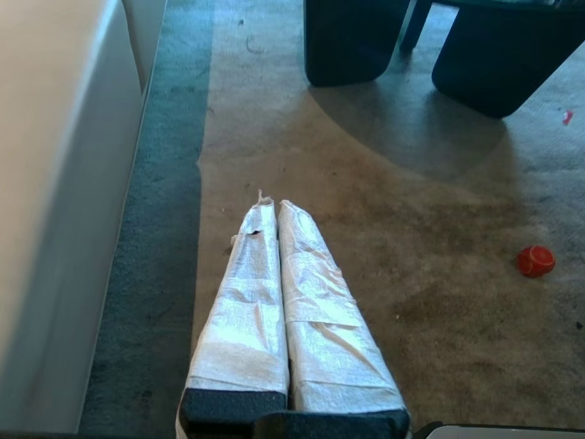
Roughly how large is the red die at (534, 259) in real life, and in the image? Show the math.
Real size ≈ 6.3 cm
Opposite edges: (528, 247), (542, 275)
Apparent size = √((542 - 528)² + (275 - 247)²) = 31 px
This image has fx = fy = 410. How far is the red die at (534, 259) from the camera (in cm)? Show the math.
Distance = focal length × real size / apparent size = 410 × 6.3 / 31 = 83.3 cm
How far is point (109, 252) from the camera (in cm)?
65.6
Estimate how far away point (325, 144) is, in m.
1.085
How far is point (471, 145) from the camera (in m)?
1.086
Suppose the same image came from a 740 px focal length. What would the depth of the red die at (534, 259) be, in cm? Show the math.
Distance = focal length × real size / apparent size = 740 × 6.3 / 31 = 150.4 cm
